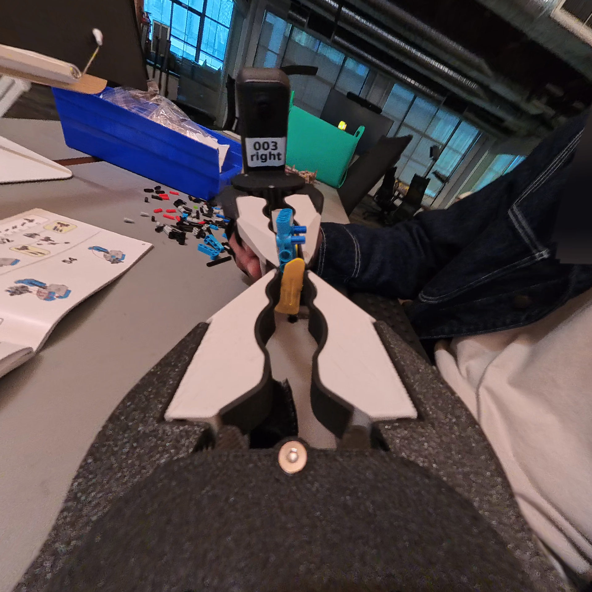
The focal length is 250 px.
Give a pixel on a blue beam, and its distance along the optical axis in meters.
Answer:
(284, 234), 0.136 meters

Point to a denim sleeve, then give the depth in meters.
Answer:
[416, 253], 0.414 meters

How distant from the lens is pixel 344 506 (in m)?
0.045

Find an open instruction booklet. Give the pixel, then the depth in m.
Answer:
(48, 272), 0.216 m

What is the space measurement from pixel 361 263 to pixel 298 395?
235 mm

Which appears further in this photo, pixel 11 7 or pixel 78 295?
pixel 11 7

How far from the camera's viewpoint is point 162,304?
0.251 m

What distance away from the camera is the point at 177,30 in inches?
186.77

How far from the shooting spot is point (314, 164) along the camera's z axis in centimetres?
132.9

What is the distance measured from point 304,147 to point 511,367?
131.0 centimetres

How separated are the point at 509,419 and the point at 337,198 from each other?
3.521 ft

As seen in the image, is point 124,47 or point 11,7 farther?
point 124,47

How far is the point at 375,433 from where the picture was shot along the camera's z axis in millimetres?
62

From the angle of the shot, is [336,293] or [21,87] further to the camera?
[21,87]

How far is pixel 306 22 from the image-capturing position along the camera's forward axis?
478.5 cm

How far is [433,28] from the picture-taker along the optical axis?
3.613 meters

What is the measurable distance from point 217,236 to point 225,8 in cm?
714.5

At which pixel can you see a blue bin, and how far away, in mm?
(144, 150), 453 mm

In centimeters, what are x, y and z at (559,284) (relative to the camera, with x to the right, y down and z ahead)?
(31.2, -1.4, 29.3)

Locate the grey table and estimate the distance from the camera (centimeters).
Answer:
[128,336], 20.8 centimeters

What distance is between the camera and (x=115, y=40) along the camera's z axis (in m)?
0.359

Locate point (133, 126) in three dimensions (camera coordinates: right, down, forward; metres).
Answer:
(-0.283, -0.293, 0.431)
